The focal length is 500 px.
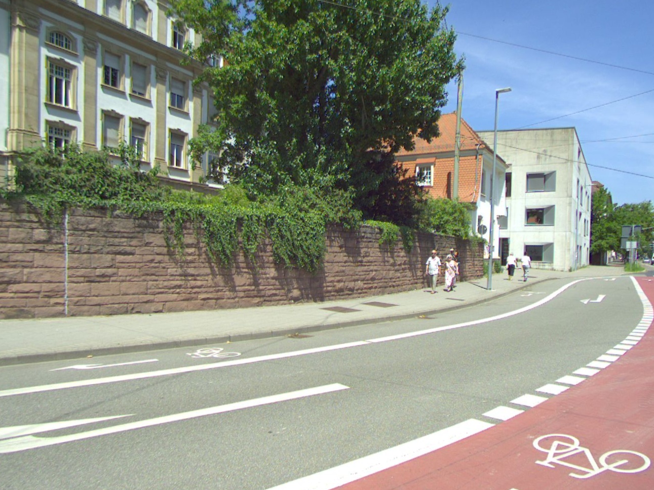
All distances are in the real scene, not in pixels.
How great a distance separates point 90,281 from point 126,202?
5.95ft

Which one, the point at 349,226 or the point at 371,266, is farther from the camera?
the point at 371,266

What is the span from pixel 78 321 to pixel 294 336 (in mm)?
4309

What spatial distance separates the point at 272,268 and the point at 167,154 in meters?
26.8

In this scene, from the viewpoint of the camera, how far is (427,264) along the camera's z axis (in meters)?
20.0

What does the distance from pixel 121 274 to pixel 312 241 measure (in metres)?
5.39

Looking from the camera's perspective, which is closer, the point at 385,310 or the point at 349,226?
the point at 385,310

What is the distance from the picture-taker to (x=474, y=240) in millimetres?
28880

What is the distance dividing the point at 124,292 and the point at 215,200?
166 inches

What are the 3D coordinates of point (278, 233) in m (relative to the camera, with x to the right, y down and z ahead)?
(-1.32, -0.31, 13.54)

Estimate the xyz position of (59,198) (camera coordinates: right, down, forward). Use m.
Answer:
(-5.52, -0.93, 10.08)

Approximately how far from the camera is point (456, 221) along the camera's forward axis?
85.0ft

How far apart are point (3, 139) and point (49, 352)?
25.7m

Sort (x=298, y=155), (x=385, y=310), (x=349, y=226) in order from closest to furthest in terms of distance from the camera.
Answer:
(x=385, y=310)
(x=349, y=226)
(x=298, y=155)

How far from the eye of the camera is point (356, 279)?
1668 cm

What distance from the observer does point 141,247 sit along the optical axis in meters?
11.2

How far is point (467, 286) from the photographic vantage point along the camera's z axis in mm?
23014

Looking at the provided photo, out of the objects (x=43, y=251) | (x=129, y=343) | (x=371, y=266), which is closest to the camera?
(x=129, y=343)

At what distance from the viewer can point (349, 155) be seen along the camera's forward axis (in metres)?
18.8

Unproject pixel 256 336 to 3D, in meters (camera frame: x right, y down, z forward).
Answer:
(-1.39, 1.74, 9.73)

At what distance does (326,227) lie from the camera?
1522 centimetres

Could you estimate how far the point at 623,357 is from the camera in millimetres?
8078

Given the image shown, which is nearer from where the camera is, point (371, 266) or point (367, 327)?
point (367, 327)
